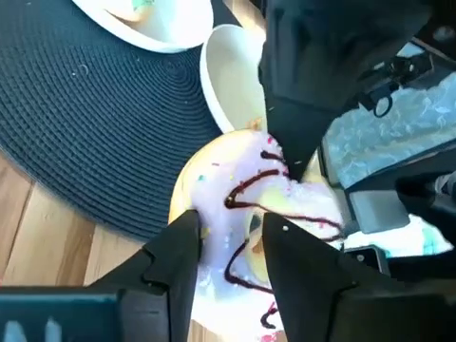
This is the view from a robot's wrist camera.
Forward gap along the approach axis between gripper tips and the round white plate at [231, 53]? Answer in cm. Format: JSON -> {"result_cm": 32.2}
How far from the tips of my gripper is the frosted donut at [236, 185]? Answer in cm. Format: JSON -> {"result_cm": 1.6}
